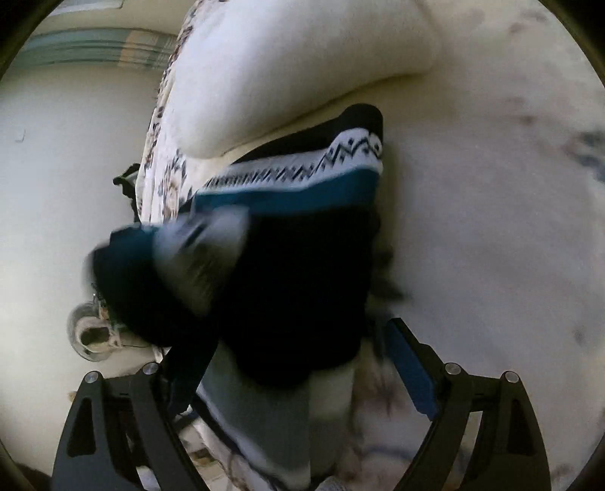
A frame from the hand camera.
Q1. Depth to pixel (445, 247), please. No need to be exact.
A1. Looks like 7 centimeters.

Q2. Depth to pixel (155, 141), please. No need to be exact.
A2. Looks like 47 centimeters.

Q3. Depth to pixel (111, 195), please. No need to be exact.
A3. Looks like 120 centimeters.

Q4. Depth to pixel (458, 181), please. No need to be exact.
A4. Looks like 6 centimeters.

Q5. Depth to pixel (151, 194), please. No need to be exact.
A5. Looks like 46 centimeters.

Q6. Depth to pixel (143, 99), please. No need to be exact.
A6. Looks like 117 centimeters.

